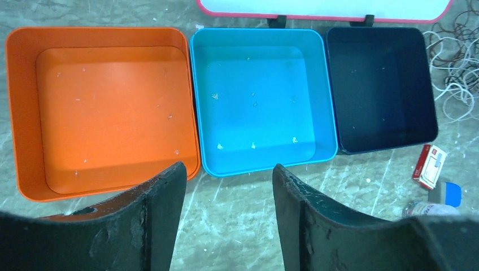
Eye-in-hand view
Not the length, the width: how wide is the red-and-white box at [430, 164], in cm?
About 4.1 centimetres across.
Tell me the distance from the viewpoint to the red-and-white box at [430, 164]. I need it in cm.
42.3 centimetres from the camera.
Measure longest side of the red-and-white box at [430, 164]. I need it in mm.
Roughly 75 millimetres at its longest.
